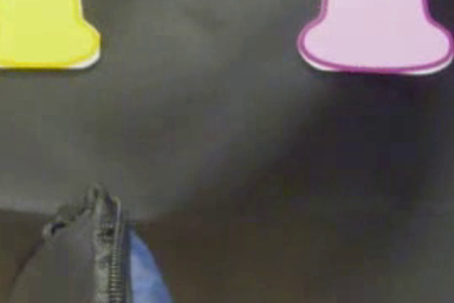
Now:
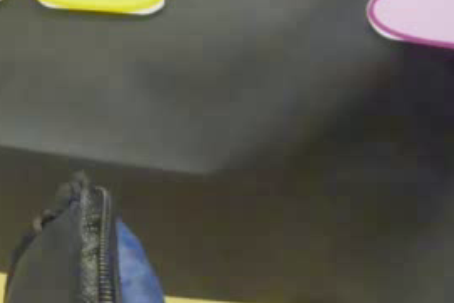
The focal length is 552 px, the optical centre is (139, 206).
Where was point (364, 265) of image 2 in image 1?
[327, 296]
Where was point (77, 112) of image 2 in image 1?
[27, 167]
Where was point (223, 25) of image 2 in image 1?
[159, 73]
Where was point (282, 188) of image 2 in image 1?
[232, 227]
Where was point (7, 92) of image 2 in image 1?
out of view
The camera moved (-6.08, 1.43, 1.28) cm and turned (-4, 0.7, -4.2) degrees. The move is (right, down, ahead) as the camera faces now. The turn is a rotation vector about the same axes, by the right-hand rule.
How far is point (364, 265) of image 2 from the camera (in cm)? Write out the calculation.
Same point in image 1: (327, 296)
Lens distortion: too large to triangulate
Depth by eye ≈ 60.5 cm
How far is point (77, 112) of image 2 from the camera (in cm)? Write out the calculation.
Same point in image 1: (27, 167)
Lens distortion: too large to triangulate
Depth by eye ≈ 58.8 cm
